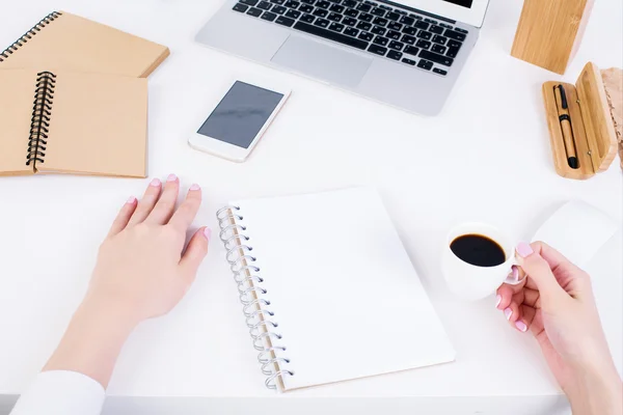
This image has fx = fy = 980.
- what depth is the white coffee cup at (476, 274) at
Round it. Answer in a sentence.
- The depth is 85 cm.
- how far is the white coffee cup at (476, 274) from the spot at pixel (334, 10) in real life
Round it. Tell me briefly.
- Roughly 43 cm.
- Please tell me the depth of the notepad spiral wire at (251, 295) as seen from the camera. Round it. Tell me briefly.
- Roughly 90 cm.
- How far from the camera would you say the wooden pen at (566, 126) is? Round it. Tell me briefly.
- Estimated at 104 cm.
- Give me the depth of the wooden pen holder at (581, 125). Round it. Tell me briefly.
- 104 cm or so.
